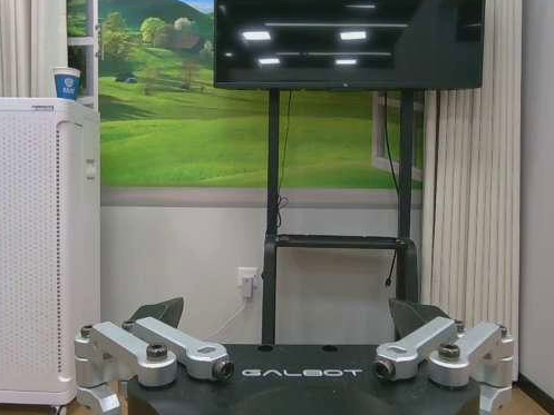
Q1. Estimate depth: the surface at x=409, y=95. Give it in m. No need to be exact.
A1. approx. 1.7 metres

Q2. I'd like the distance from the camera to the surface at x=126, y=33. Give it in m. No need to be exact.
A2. approx. 1.8 metres

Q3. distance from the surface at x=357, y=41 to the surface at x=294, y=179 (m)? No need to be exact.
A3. approx. 0.6 metres

